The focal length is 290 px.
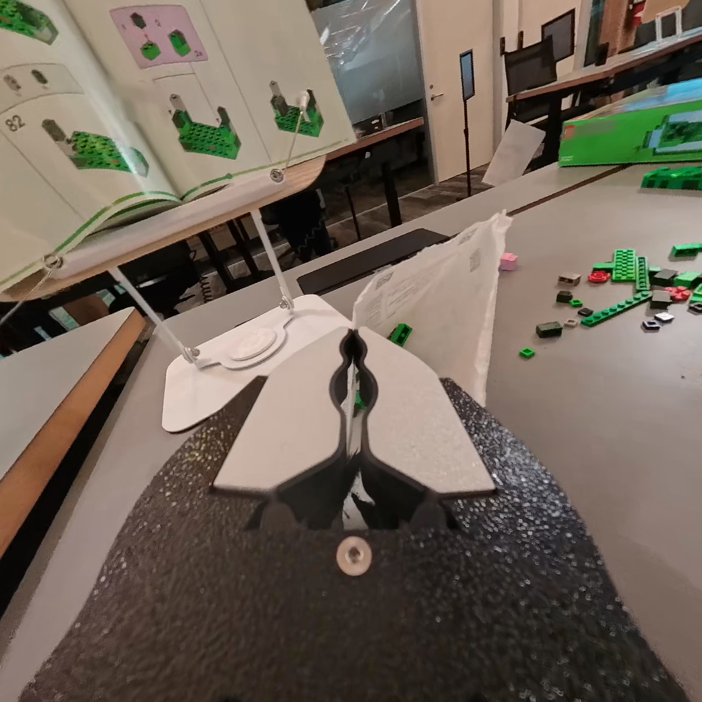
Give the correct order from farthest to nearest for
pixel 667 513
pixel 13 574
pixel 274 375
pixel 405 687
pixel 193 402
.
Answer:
pixel 193 402 > pixel 13 574 > pixel 667 513 > pixel 274 375 > pixel 405 687

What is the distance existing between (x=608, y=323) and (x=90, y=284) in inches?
79.14

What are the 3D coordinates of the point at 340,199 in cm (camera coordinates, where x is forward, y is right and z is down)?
(392.8, -13.9, -202.1)

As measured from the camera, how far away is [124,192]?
21.3 centimetres

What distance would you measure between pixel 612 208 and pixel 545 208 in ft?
0.281

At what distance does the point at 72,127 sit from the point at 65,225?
2.52 inches

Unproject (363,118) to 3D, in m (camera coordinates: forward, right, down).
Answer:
(3.322, 0.142, -2.621)

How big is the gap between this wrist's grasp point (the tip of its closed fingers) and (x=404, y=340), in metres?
0.027

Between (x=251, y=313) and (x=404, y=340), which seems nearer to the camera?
(x=404, y=340)

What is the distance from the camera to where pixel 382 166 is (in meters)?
1.876

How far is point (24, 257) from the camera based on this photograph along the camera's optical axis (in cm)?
21.3

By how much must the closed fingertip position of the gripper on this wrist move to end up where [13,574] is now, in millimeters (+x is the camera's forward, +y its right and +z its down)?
(67, -242, 169)

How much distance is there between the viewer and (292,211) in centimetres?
176.4

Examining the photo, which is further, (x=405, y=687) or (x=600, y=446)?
(x=600, y=446)

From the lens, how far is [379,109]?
333.8 centimetres

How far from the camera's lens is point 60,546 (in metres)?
0.222

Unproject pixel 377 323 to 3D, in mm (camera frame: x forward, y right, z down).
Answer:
(147, 13, -14)

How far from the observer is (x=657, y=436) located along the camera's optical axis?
6.48 inches

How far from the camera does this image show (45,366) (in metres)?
0.406

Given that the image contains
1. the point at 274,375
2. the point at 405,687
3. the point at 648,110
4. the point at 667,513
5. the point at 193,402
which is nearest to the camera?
the point at 405,687

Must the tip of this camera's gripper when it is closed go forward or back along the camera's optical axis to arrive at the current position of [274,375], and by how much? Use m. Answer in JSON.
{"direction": "back", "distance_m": 0.048}

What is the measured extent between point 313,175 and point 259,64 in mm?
97

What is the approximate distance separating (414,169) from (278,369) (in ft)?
14.842

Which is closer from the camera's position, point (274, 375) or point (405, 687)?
point (405, 687)

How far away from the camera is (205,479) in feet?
0.214

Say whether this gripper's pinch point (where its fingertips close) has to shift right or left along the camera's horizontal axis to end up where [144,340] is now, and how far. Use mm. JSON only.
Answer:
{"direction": "left", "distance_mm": 350}

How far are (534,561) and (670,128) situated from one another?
69.9 cm
